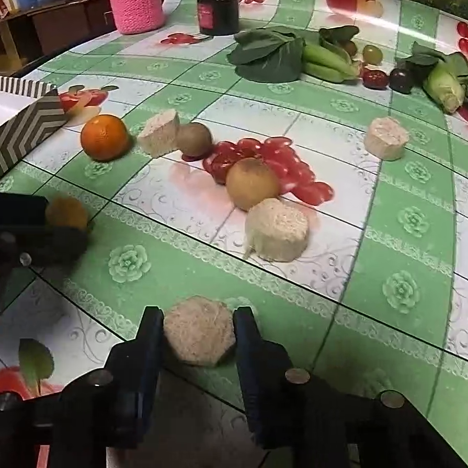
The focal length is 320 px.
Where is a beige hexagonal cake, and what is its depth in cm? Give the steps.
Pixel: (199, 337)
Endpoints: (197, 366), (202, 296)
Apparent span = √((202 - 197)² + (366 - 296)²) = 70 px
Actual span ≈ 2.6 cm
Distance from the camera = focal length × actual span / apparent span = 320 × 2.6 / 70 = 11.9 cm
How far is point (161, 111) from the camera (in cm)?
24.7
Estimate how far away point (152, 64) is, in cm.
32.1
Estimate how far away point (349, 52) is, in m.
0.30
